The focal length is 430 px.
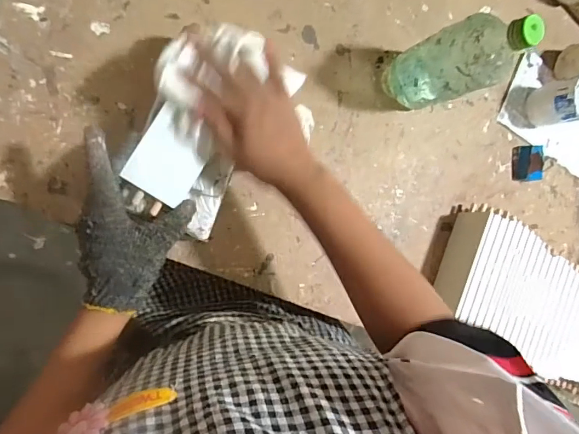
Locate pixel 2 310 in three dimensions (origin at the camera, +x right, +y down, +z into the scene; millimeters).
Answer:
(-797, 263, 1170)

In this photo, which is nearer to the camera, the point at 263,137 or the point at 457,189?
the point at 263,137

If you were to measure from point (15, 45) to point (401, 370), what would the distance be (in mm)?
495

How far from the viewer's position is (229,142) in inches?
17.14

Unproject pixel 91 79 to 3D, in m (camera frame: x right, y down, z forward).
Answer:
(-0.219, -0.149, 0.490)

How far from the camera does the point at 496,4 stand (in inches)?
27.12

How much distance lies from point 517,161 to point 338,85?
1.147ft

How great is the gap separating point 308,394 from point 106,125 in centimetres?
38.9

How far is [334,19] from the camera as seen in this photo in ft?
1.976

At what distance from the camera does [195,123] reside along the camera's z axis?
1.443ft

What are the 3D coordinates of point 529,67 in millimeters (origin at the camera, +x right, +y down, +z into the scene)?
(399, -244, 730)

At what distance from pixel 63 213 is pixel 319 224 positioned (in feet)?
0.937

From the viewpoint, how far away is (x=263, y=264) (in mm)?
557

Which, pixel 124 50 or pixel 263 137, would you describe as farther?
pixel 124 50

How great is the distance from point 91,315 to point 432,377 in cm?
31.8

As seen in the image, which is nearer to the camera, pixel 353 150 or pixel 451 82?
pixel 451 82

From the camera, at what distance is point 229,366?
292 mm

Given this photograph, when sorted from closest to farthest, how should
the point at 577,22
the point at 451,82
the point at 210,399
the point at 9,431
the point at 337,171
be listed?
1. the point at 210,399
2. the point at 9,431
3. the point at 451,82
4. the point at 337,171
5. the point at 577,22

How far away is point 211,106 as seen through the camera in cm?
43.1

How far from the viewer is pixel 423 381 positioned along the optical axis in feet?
0.920

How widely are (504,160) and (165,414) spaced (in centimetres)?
67.9

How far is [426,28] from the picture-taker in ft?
2.151

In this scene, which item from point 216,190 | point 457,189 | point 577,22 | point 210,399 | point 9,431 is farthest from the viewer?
point 577,22
